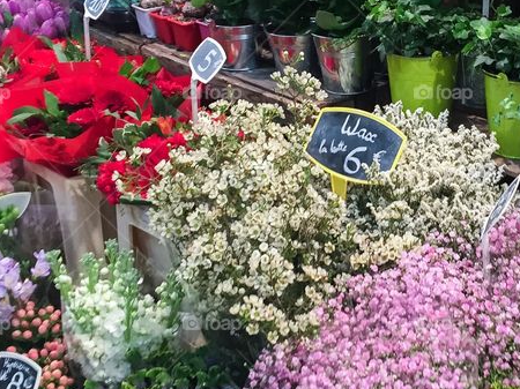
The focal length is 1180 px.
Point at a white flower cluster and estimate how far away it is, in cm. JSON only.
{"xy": [295, 208], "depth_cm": 150.4}
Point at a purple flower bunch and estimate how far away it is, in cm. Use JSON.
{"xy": [443, 346], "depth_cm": 133.7}
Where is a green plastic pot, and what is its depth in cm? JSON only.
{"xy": [515, 125], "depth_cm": 177.2}
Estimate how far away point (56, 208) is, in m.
1.870
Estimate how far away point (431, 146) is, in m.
1.664
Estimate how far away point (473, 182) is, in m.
1.636
